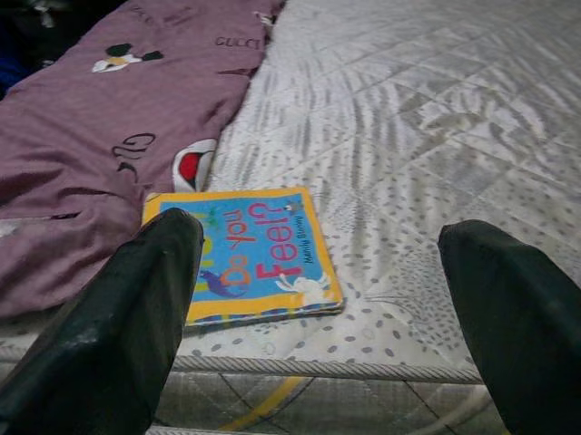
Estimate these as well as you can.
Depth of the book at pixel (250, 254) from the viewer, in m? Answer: 0.374 metres
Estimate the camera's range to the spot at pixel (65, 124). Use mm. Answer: 535 millimetres
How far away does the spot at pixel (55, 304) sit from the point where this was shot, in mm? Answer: 319 millimetres
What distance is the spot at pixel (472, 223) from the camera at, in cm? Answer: 9.4 centimetres
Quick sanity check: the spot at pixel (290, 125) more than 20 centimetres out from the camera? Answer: yes
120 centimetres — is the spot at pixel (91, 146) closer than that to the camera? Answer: yes
